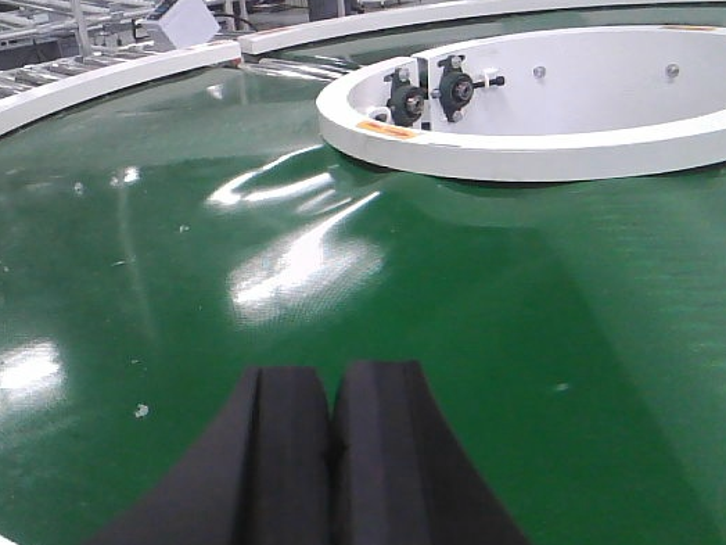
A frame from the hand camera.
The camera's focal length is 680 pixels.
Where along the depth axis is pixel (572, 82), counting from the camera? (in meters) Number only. 1.100
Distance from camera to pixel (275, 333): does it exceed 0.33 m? Yes.
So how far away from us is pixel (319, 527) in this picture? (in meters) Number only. 0.087
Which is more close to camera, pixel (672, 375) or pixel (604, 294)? pixel (672, 375)
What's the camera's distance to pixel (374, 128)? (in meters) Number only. 0.699
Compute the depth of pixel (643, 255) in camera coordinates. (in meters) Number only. 0.484
